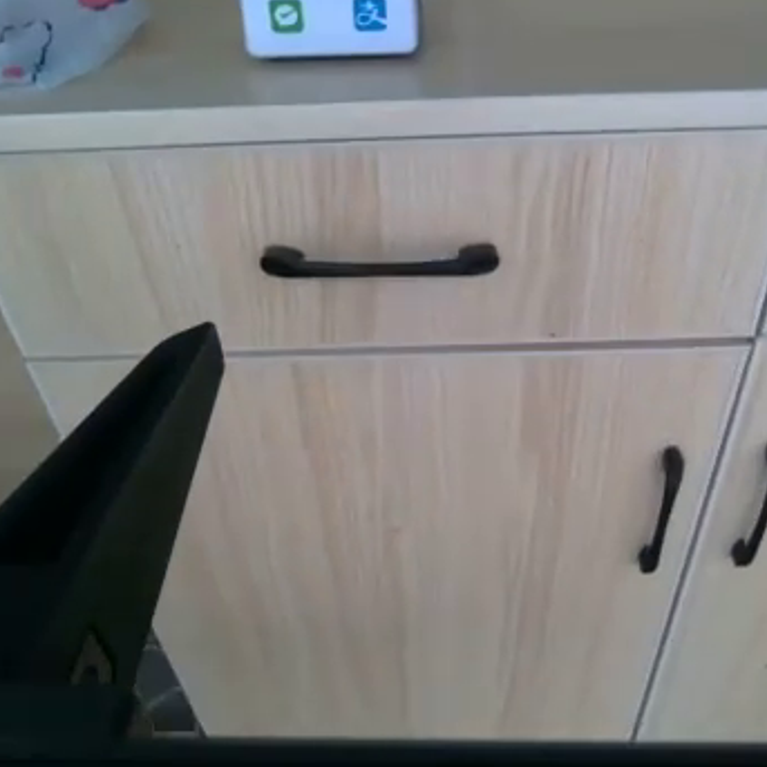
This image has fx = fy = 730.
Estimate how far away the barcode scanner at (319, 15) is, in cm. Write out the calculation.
Physical size ≈ 9.4 cm
Opposite edges: (242, 15), (419, 15)
Size in the image = 419 - 242 = 177 px
Depth = focal length × physical size / size in the image = 730 × 9.4 / 177 = 38.8 cm
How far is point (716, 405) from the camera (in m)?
0.503
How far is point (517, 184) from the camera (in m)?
0.384
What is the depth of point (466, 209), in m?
0.393
